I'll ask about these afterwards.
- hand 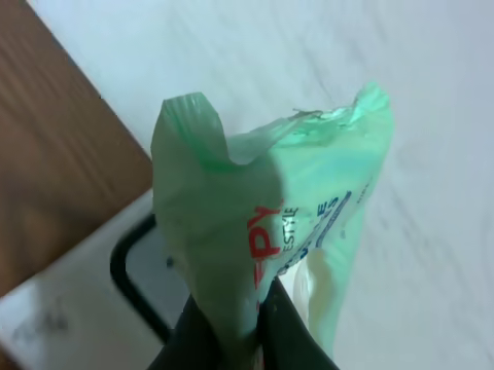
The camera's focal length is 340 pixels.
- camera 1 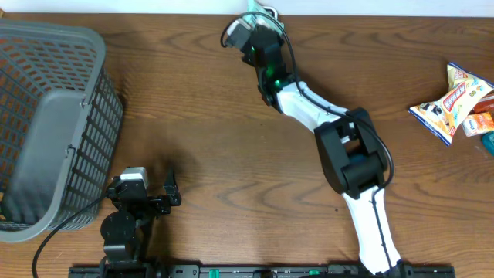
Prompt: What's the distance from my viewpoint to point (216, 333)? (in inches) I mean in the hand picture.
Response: 2.8 inches.

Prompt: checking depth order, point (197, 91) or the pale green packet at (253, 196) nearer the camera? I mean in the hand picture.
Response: The pale green packet at (253, 196).

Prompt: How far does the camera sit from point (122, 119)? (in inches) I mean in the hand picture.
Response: 9.4 inches.

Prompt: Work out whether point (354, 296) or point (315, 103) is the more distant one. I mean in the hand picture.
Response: Point (354, 296).

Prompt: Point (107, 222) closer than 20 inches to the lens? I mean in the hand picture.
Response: Yep.

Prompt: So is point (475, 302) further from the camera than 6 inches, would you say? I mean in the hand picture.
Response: Yep.

